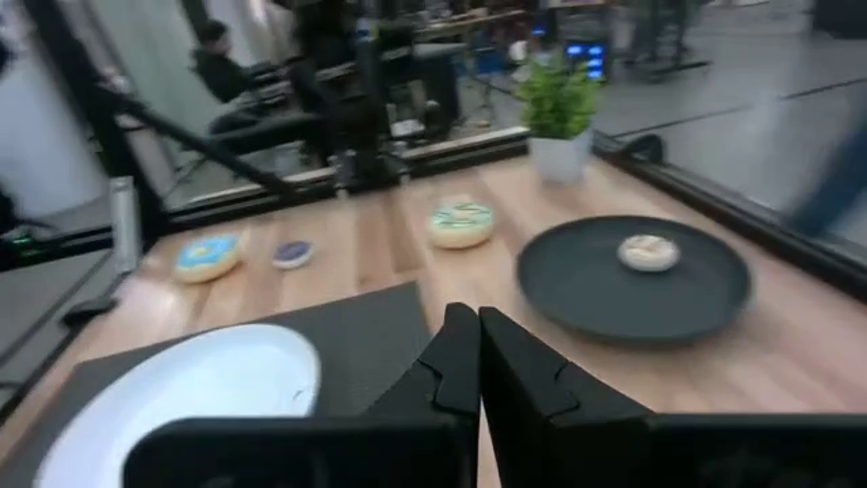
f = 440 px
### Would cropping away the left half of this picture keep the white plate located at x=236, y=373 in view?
no

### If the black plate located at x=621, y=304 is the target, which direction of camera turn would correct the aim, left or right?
right

